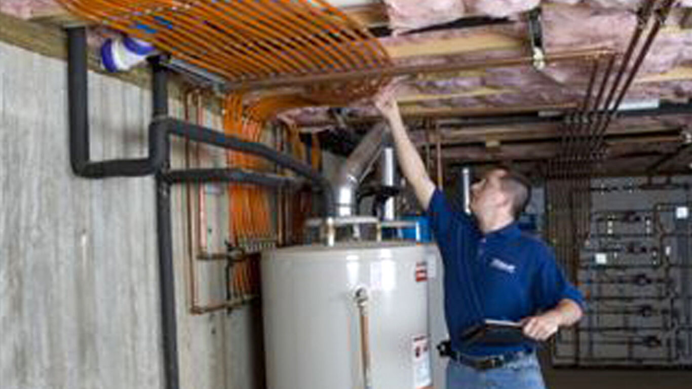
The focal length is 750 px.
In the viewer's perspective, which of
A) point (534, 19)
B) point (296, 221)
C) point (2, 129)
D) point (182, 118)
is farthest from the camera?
point (296, 221)

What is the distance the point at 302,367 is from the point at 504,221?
0.91m

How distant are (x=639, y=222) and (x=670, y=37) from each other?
537 centimetres

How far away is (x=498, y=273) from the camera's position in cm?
266

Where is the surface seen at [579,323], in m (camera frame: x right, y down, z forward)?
(2.31, 1.28, 7.40)

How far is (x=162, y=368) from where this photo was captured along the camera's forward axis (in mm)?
2320

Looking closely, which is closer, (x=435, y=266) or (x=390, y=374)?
(x=390, y=374)

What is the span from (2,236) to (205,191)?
3.28 feet

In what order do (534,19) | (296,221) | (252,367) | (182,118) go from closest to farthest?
(534,19), (182,118), (252,367), (296,221)

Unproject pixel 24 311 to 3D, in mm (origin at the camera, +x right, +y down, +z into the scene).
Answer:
(-748, 273, 1742)

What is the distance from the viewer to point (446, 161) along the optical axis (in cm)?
612

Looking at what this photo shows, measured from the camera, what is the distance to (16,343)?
1.71 metres

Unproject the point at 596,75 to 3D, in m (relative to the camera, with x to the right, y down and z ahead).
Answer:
(0.91, -0.44, 2.73)

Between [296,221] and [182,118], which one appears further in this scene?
[296,221]

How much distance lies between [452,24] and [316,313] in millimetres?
1051

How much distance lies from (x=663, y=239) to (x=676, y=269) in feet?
1.03

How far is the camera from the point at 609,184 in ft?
24.6

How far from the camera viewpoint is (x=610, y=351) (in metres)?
7.41

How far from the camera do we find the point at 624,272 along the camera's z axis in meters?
7.41

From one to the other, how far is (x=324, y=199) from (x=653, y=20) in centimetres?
143

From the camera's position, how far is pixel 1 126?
5.52 ft

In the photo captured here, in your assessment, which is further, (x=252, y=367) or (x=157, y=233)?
(x=252, y=367)

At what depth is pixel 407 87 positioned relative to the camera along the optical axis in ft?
9.94
